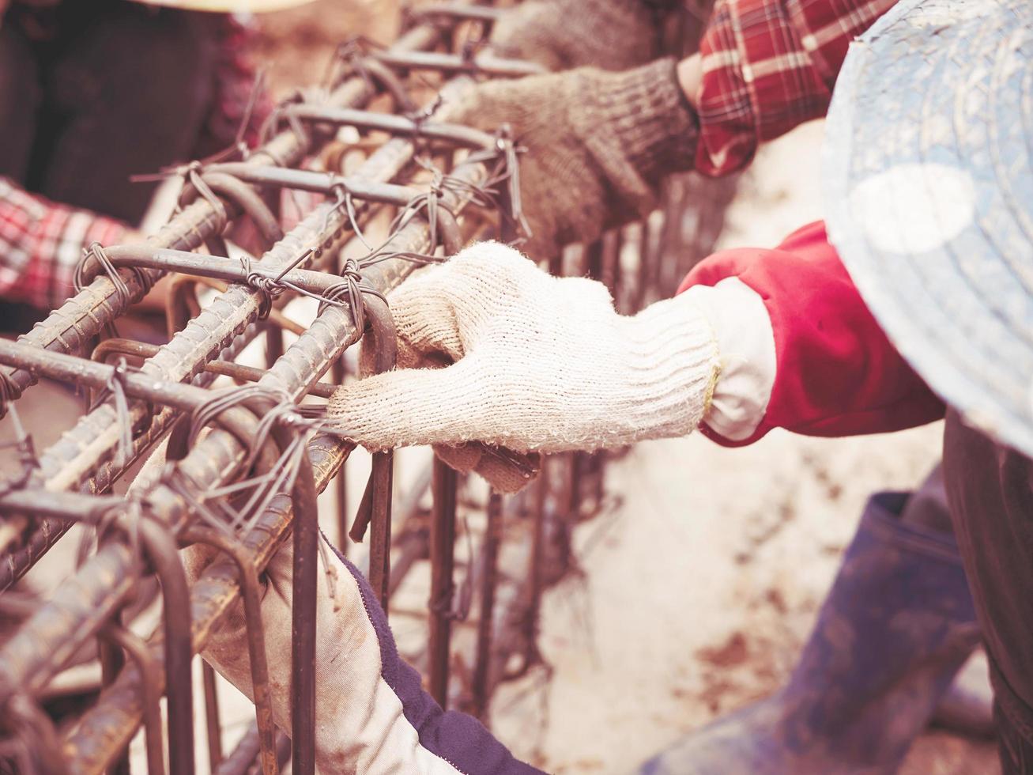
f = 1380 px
Does the brown knit work glove located at x=588, y=145 have a width larger than 5 cm? True or false?
true
What's the actual width across the red sleeve located at x=821, y=343? (Unit: centimetres) Roughly is fine. Answer in a sentence.
It measures about 13 cm.
How big is the glove cuff located at x=669, y=369 along its longest side? (Unit: centimetres) Roughly is fine. Answer in a sentence.
I'd put the glove cuff located at x=669, y=369 at 8 cm.
